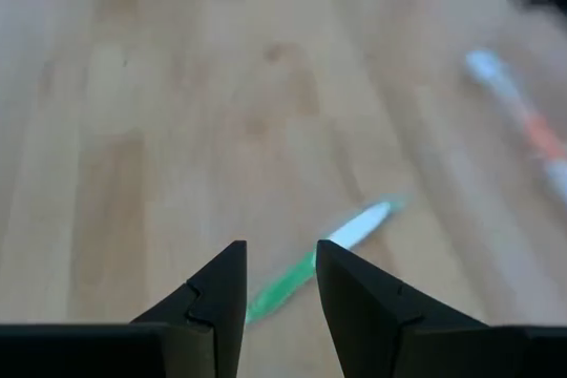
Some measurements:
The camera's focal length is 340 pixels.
To line the hand up with the slim toothbrush @ <489, 69>, how far left or right, and how far up or down (cm)? Number only. Positive means right and down.
(18.3, -5.6)

Current distance from fingertips to the green toothbrush @ <356, 230> (cm)? Number only.
11.2

How far forward must the end effector still travel before its fingertips draw even with the slim toothbrush @ <489, 69> (cm)? Number only.
19.2

